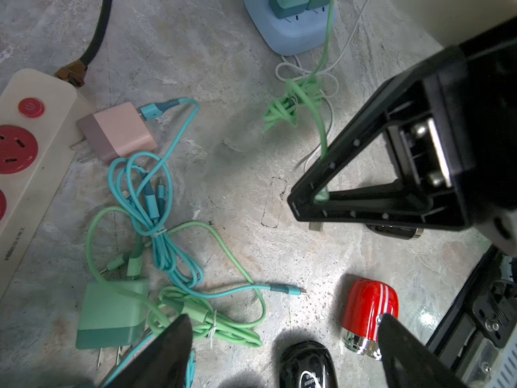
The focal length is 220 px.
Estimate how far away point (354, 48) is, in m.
0.311
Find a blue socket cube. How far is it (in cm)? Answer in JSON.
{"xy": [291, 30], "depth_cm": 25.1}
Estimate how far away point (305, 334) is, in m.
0.229
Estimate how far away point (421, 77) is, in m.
0.078
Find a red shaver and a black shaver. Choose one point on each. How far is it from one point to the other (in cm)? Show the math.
Red shaver: at (369, 312), depth ~ 22.4 cm
Black shaver: at (306, 365), depth ~ 20.0 cm
Offset across the image ~ 7.6 cm
Depth offset = 22.4 - 20.0 = 2.4 cm
Straight-line distance = sqrt(offset across the image**2 + depth offset**2) = sqrt(7.6**2 + 2.4**2) = 8.0 cm
